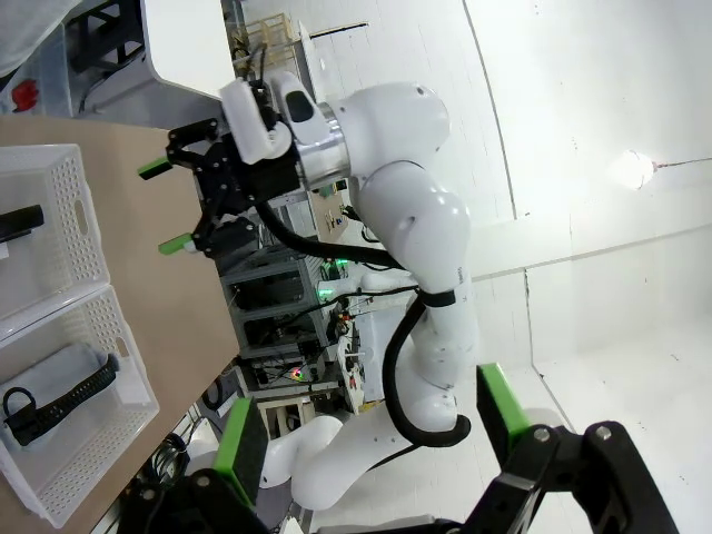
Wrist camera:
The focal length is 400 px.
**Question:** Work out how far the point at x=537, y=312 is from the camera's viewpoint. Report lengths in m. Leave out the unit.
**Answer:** 4.35

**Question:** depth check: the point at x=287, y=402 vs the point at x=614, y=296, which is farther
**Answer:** point at x=614, y=296

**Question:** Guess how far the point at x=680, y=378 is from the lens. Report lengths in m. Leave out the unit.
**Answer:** 3.23

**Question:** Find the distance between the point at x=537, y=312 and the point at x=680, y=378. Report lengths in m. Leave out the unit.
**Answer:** 1.90

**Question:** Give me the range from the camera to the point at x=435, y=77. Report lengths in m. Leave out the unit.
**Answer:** 3.83

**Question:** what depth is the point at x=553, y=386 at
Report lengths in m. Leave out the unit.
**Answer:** 4.03

